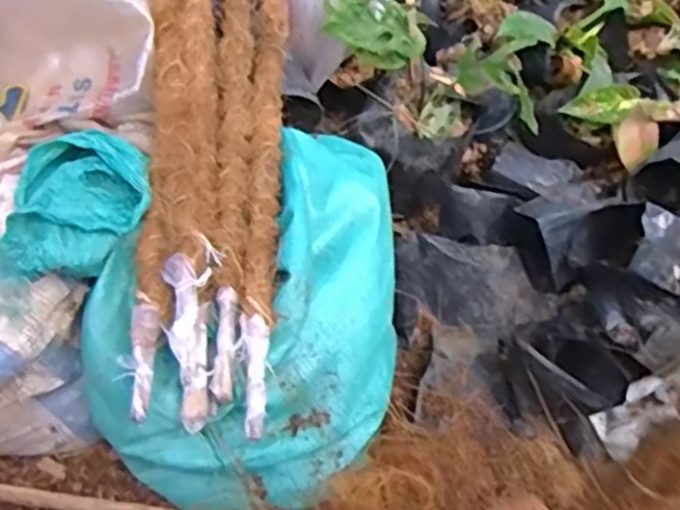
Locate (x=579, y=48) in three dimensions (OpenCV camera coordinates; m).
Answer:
(0.323, -0.283, 0.998)

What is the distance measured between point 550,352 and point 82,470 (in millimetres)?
527

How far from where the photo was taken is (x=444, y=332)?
2.875ft

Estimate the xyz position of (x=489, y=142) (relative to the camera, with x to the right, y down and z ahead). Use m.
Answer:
(0.207, -0.161, 1.026)

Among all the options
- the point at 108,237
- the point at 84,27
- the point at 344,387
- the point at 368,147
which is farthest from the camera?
the point at 368,147

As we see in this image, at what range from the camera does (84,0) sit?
0.767 metres

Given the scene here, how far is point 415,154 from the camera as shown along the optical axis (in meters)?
0.884

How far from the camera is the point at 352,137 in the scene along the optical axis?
925 millimetres

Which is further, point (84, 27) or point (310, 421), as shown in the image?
point (84, 27)

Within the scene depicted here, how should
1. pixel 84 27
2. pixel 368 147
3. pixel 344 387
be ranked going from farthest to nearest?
pixel 368 147 → pixel 84 27 → pixel 344 387

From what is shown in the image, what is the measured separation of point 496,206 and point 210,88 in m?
0.365

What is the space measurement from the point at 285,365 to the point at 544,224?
1.126 ft

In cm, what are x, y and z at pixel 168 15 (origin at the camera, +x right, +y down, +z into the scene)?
(-20.4, -28.4, 81.4)

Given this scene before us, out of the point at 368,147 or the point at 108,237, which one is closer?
the point at 108,237

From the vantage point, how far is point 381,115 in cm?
89.4

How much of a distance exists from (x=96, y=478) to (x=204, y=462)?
0.167m

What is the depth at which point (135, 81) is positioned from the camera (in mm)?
774

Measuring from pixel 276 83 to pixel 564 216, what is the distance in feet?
1.181

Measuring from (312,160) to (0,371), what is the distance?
0.386 m

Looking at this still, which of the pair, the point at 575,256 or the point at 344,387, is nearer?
the point at 344,387

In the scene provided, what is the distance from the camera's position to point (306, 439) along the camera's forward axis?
707 mm

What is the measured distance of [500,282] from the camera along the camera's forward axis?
2.869ft

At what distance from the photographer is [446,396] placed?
855 mm
